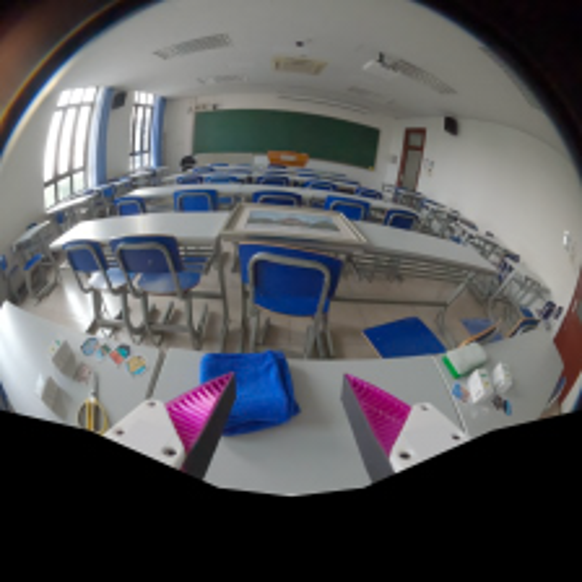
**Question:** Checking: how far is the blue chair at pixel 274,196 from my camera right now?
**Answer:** 157.9 centimeters

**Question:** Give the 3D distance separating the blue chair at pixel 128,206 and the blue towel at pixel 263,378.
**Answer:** 190.6 centimeters

